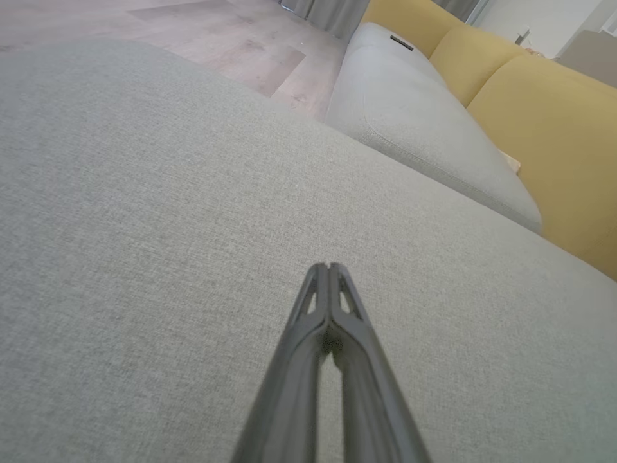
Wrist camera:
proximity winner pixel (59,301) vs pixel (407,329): pixel (59,301)
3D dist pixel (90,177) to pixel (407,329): 237 mm
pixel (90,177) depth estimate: 208 mm
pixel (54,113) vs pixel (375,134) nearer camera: pixel (54,113)
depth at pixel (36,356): 136 mm
